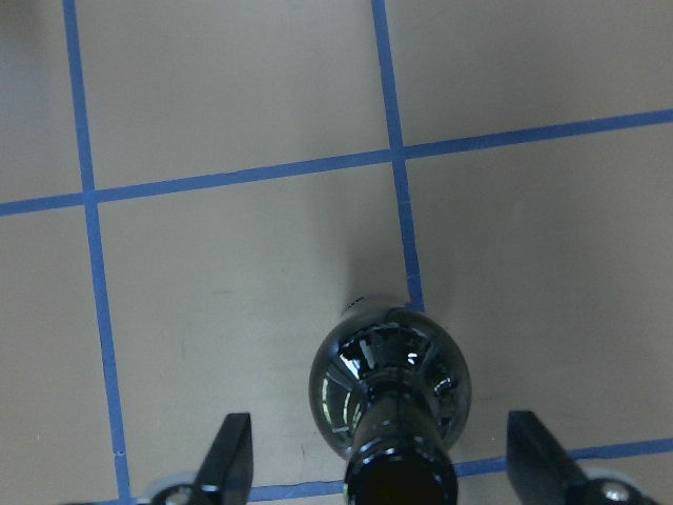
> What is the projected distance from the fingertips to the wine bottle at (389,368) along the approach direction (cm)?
Still 2.8 cm.
